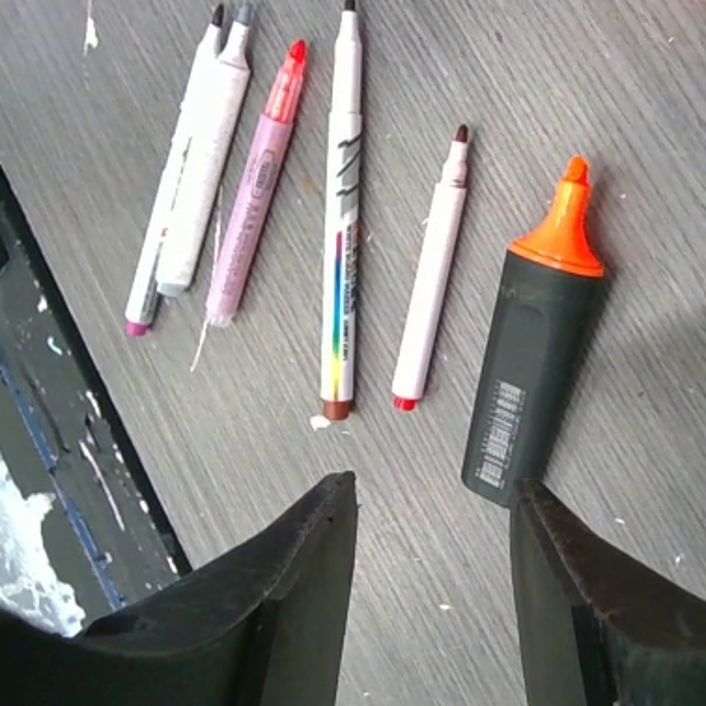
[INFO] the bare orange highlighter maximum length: 10 centimeters
